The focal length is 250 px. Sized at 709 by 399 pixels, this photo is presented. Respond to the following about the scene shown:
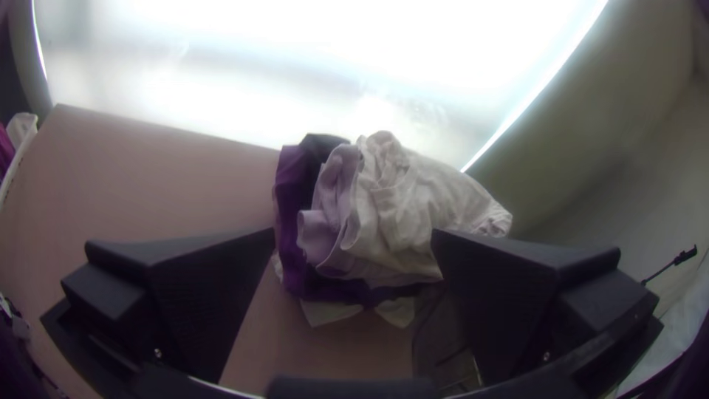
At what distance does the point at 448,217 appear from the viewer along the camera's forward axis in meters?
0.365

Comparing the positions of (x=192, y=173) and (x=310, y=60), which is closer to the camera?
(x=192, y=173)

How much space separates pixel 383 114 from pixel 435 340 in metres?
1.386

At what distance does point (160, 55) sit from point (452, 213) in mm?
785

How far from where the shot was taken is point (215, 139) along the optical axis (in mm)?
548

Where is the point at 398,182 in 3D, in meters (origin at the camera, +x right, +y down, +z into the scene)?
(0.059, 0.017, 0.346)

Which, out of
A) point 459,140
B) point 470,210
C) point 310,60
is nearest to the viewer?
point 470,210

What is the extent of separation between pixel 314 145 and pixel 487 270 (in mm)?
356

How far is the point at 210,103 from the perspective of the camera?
625 millimetres

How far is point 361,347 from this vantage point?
39.2 cm

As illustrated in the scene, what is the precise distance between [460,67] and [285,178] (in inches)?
19.06

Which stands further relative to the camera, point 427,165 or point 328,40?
point 328,40

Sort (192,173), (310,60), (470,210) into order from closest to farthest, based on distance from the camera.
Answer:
(470,210), (192,173), (310,60)

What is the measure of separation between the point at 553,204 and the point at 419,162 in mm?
1282

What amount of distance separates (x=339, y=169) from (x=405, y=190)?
0.315ft

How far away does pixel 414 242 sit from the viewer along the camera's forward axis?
1.023ft

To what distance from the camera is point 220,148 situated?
0.539m

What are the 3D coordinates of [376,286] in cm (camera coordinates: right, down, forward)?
(3.1, 17.3, 34.9)

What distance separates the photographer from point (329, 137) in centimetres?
41.7

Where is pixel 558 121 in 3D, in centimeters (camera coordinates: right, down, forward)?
(69.9, -16.5, 65.3)

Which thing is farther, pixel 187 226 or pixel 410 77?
pixel 410 77

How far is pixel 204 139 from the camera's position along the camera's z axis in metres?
0.537

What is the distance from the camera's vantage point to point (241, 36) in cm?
48.5
